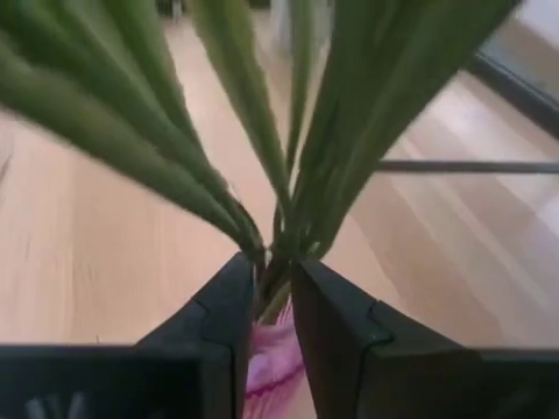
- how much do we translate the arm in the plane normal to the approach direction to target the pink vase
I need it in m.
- 0.003 meters right and 0.039 meters down, then it's aligned.
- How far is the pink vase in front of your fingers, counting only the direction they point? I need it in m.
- It's 0.007 meters.
